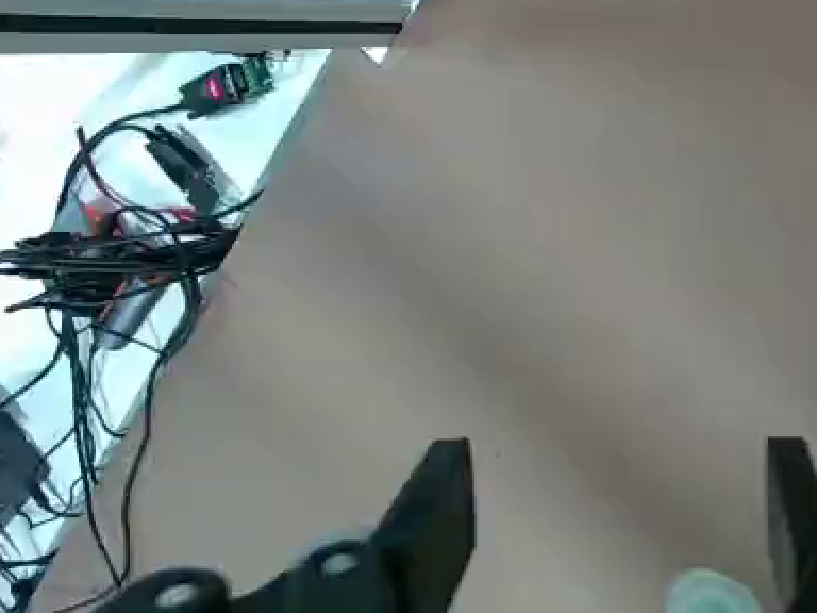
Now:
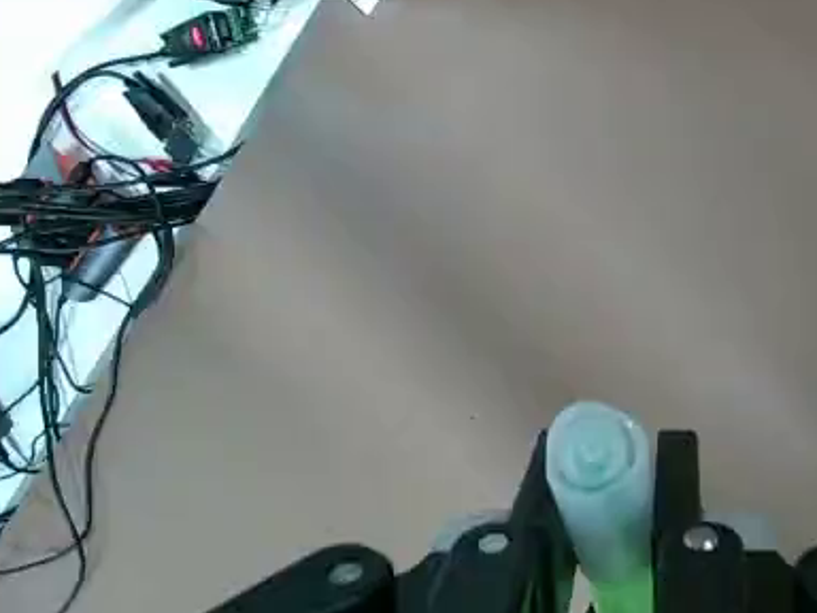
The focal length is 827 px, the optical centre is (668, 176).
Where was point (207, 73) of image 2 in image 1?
[225, 124]
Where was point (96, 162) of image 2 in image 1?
[122, 214]
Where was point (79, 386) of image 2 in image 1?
[113, 431]
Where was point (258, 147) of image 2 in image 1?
[278, 196]
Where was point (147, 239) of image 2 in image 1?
[174, 288]
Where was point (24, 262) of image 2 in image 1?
[56, 314]
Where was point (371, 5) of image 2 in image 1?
[382, 54]
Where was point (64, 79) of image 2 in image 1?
[88, 134]
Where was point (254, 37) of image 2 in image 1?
[269, 87]
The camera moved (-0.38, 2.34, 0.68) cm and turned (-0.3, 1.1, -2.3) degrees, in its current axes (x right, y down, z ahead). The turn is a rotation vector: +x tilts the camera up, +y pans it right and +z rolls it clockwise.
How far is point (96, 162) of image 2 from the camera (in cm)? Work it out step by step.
In image 1: (122, 214)
Lens distortion: small
Without the rotation = (122, 214) rotated by (0.3, -1.1, 2.3) degrees = (98, 188)
Shift in y = 188 - 162 = 26 px
Pixels from centre = 188 - 176 = 12 px
Depth = (focal length × move down - pixels from centre × move ahead) / shift = (827 × 2.34 - 12 × 0.68) / 26 = (1935.18 - 8.16) / 26 = 1927.02 / 26 = 74.1 cm
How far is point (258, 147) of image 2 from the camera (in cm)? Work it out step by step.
In image 1: (278, 196)
Lens distortion: small
Without the rotation = (278, 196) rotated by (0.3, -1.1, 2.3) degrees = (258, 176)
Shift in y = 176 - 147 = 29 px
Pixels from centre = 176 - 176 = 0 px
Depth = (focal length × move down - pixels from centre × move ahead) / shift = (827 × 2.34 - 0 × 0.68) / 29 = (1935.18 - 0) / 29 = 1935.18 / 29 = 66.7 cm
